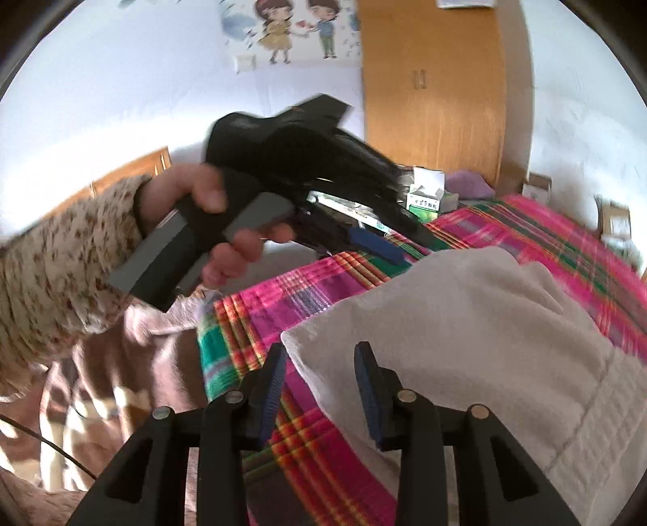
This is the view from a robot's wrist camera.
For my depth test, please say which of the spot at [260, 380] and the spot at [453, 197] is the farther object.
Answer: The spot at [453, 197]
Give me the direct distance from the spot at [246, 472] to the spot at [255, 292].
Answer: 0.19m
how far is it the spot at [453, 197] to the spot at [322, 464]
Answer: 0.74m
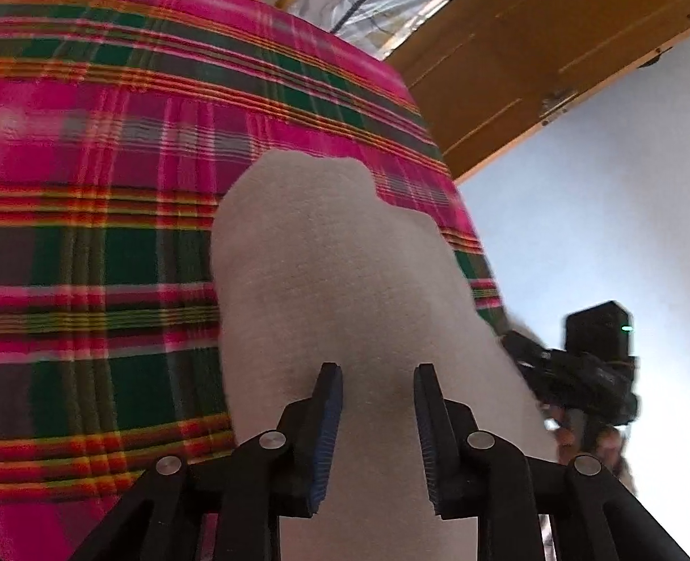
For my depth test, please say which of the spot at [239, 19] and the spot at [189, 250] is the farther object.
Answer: The spot at [239, 19]
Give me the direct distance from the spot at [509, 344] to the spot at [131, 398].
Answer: 0.26m
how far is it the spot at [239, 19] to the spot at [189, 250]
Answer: 0.35m
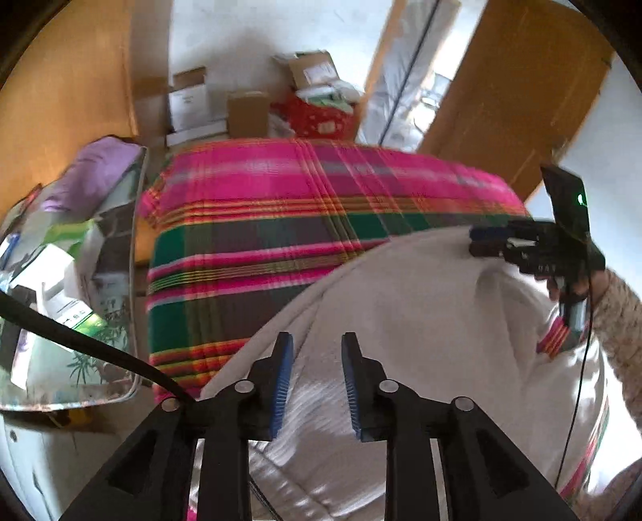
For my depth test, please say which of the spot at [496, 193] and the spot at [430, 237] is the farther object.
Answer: The spot at [496, 193]
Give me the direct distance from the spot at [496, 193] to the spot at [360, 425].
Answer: 0.58m
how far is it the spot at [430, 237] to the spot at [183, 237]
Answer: 0.26m
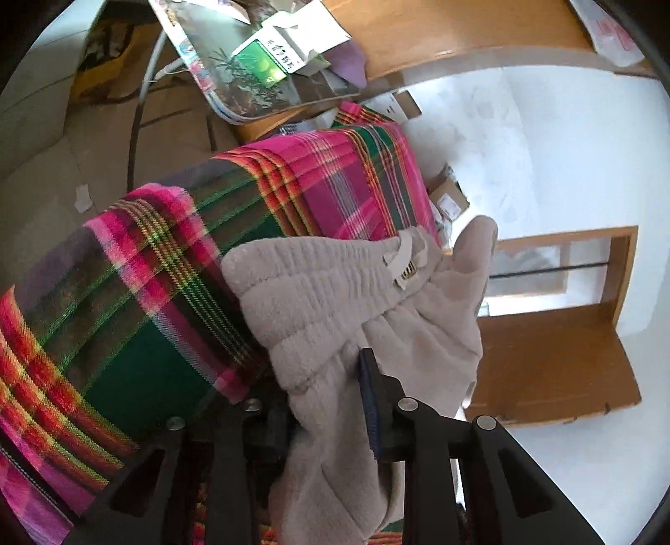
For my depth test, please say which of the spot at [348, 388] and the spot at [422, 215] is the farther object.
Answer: The spot at [422, 215]
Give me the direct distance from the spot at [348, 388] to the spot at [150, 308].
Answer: 0.09m
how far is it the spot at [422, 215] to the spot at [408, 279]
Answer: 0.27m
